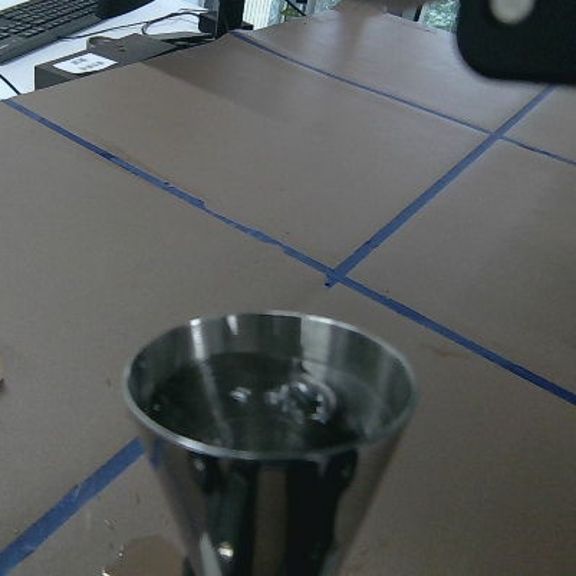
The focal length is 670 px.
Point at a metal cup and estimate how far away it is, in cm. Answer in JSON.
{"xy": [273, 414], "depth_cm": 13.2}
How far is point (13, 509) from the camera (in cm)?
31.5
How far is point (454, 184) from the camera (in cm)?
66.8
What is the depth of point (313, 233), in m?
0.56
